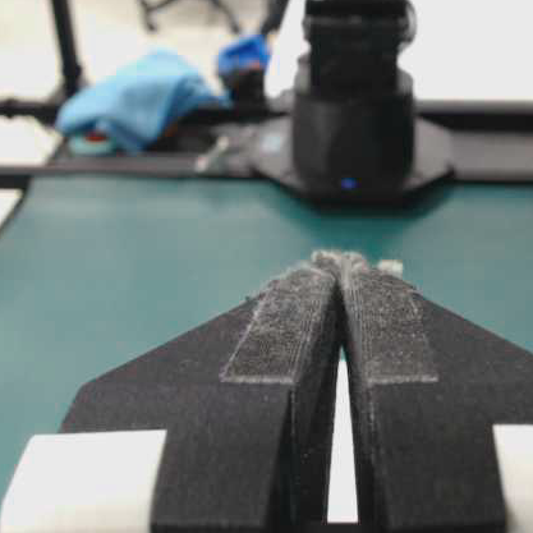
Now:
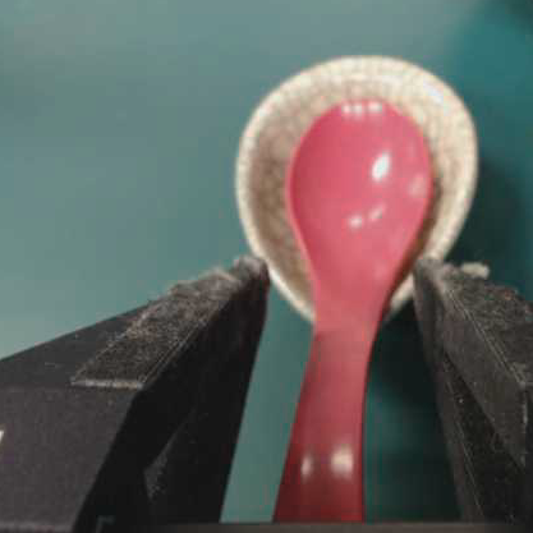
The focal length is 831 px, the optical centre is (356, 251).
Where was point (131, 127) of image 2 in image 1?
out of view
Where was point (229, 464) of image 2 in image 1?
on the gripper
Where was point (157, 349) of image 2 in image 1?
on the gripper
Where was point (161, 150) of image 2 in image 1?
out of view
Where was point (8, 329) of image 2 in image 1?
out of view
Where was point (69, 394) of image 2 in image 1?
on the gripper
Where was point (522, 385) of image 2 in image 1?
on the gripper
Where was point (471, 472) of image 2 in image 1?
on the gripper
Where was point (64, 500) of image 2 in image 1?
on the gripper
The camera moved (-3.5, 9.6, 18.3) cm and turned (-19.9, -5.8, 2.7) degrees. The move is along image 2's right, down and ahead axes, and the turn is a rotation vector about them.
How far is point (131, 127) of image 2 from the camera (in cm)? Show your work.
Same point in image 1: out of view, so can't triangulate
Depth by eye ≈ 26.9 cm
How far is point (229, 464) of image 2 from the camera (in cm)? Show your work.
Same point in image 1: it moves with the camera, so can't triangulate
Depth by eye ≈ 13.2 cm
